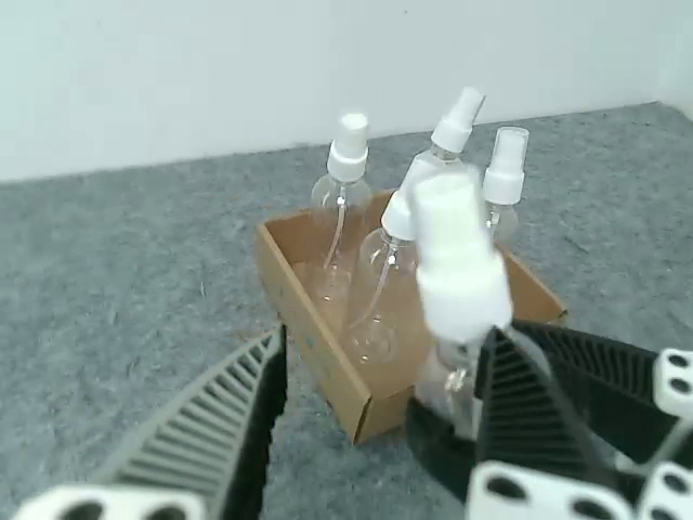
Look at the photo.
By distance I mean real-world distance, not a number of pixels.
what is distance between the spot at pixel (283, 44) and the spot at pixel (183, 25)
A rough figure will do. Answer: ~86 mm
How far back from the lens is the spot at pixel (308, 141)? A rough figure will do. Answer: ~511 mm
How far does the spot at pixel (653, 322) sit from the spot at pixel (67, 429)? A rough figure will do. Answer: ~406 mm
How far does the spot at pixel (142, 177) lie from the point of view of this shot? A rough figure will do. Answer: ~435 mm
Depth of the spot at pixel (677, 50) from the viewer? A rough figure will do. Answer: ~659 mm
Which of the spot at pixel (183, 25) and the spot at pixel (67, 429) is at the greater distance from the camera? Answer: The spot at pixel (183, 25)
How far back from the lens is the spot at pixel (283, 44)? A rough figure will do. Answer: ~434 mm
